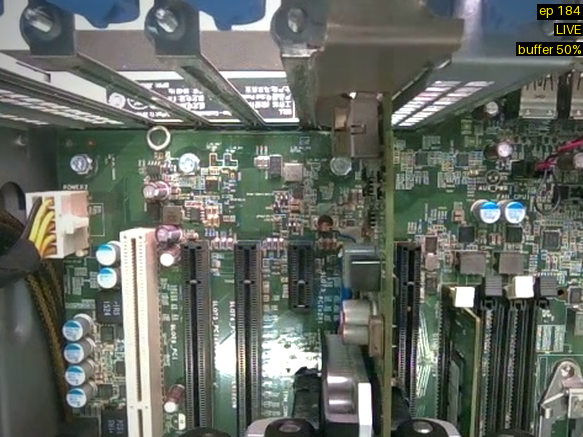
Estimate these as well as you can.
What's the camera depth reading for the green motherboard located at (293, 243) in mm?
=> Depth: 186 mm.
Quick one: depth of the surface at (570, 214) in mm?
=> Somewhere near 184 mm.
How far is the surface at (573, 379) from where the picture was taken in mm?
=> 188 mm, roughly.
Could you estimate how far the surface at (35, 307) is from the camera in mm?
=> Roughly 189 mm from the viewpoint.
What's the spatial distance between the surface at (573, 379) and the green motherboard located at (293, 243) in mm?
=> Roughly 127 mm in a straight line.
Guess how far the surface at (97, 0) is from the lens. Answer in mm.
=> 70 mm, roughly.
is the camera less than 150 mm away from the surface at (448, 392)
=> No
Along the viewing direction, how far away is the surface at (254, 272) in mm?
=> Somewhere near 189 mm.
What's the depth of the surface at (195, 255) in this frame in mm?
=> That's 186 mm.
